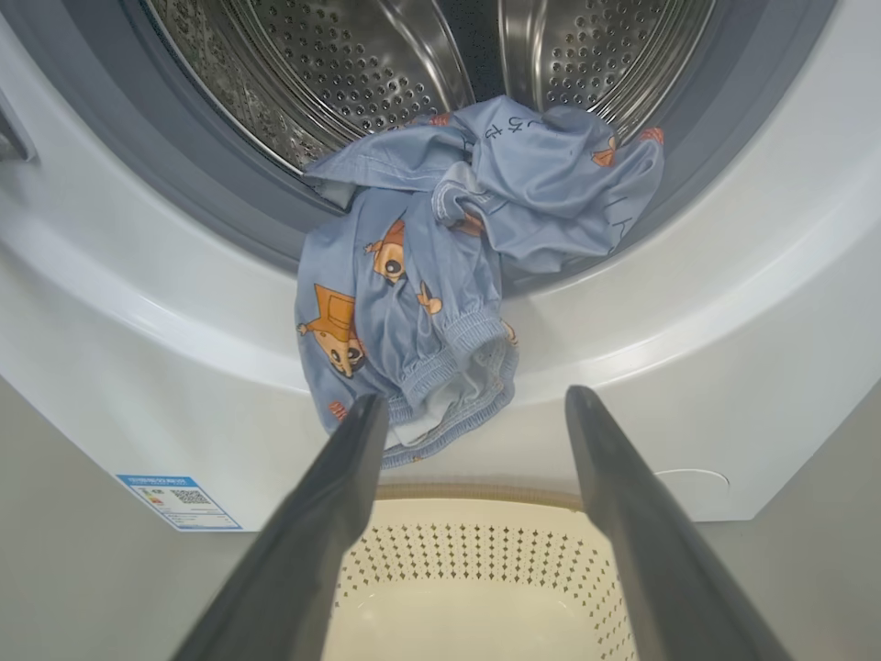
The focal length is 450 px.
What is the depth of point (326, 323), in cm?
22.4
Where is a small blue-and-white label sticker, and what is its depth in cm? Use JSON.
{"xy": [179, 501], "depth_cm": 36.8}
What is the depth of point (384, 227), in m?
0.23
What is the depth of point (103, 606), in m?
0.38
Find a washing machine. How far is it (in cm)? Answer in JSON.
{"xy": [729, 320], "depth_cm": 23.9}
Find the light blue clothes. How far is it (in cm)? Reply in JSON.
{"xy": [452, 258], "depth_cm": 20.0}
